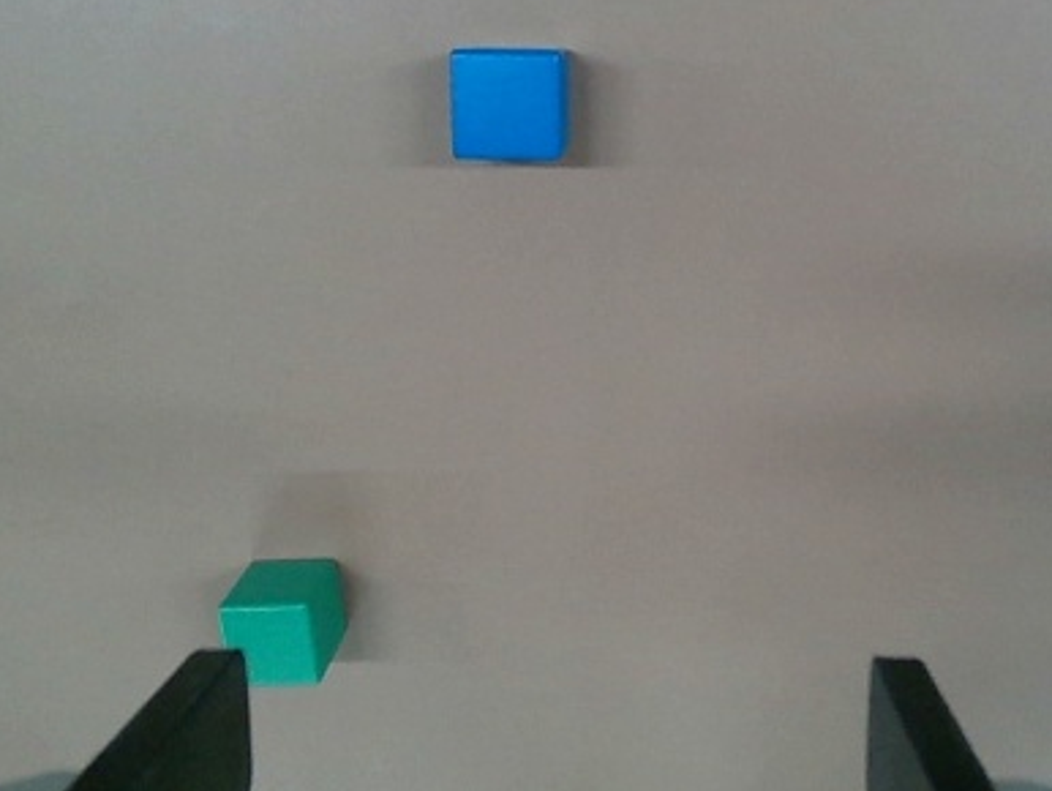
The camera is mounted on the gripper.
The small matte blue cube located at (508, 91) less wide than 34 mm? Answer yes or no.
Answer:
No.
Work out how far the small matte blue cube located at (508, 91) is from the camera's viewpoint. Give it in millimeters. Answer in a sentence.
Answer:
From the viewpoint of this photo, the small matte blue cube located at (508, 91) is 480 mm away.
